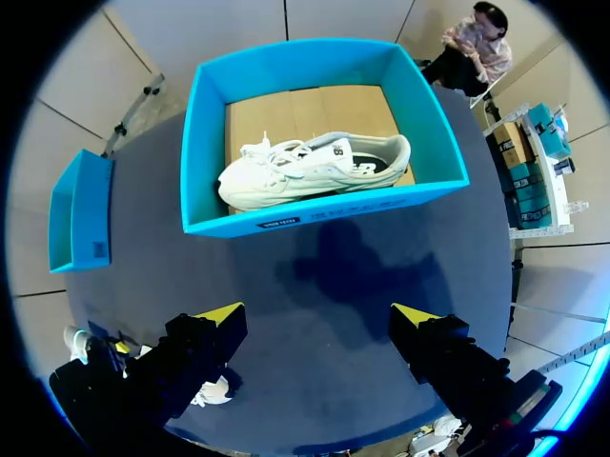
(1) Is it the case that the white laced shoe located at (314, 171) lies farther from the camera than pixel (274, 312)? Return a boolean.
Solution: false
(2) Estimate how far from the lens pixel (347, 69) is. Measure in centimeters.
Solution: Maybe 30.5 centimeters.
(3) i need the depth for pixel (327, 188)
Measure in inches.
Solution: Somewhere near 10.1 inches.
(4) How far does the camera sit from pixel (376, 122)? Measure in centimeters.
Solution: It's about 35.4 centimeters away.
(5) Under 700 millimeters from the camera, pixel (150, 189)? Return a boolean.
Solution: true
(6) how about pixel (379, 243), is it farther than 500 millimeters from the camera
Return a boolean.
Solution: false
